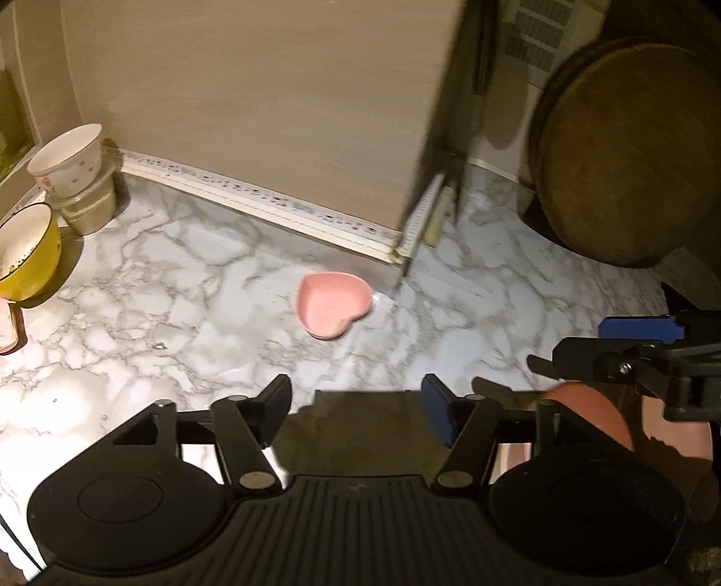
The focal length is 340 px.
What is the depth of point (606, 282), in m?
0.43
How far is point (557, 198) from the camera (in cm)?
38.0
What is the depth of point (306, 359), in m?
0.30
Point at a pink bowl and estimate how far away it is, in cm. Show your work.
Position in the image: (331, 299)
Opposite edges: (295, 304), (370, 307)
Size in pixels = √((370 − 295)² + (307 − 304)²) = 75 px
Actual size ≈ 7.0 cm
Distance from the camera = focal length × actual size ÷ size in pixels = 340 × 7.0 ÷ 75 = 31.7 cm
